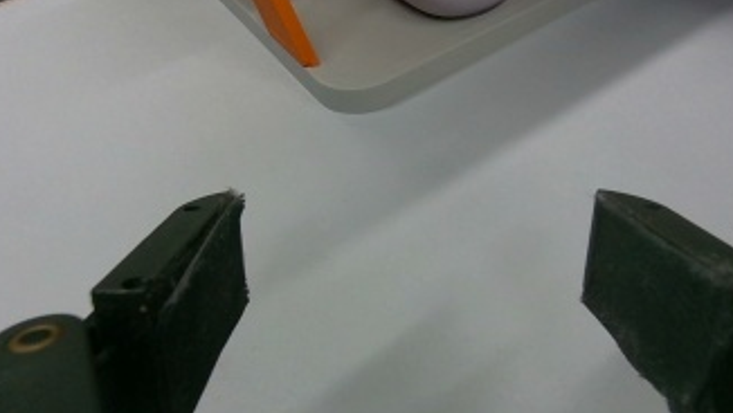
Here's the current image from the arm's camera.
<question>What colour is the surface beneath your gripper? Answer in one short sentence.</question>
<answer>The surface beneath my gripper is white.</answer>
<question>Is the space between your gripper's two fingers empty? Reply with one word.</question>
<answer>Yes</answer>
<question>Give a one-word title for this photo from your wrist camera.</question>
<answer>Gripper</answer>
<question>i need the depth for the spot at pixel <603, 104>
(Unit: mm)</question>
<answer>187 mm</answer>
